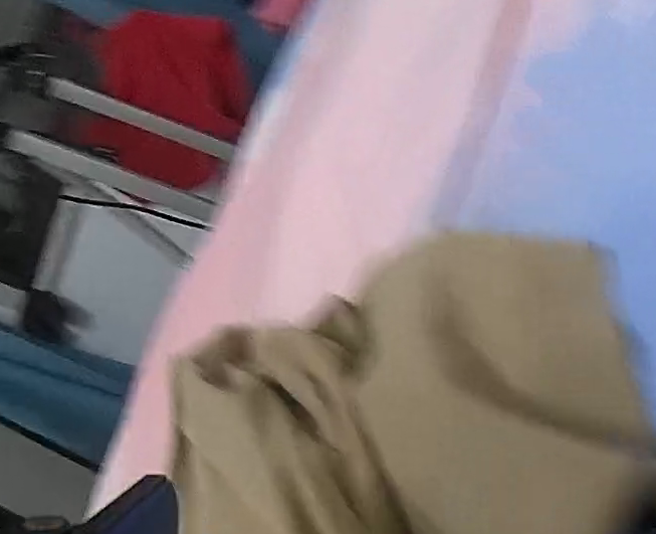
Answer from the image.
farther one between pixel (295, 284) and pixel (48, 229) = Pixel (48, 229).
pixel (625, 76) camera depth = 17.4 cm.
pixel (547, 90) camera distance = 20.8 cm.
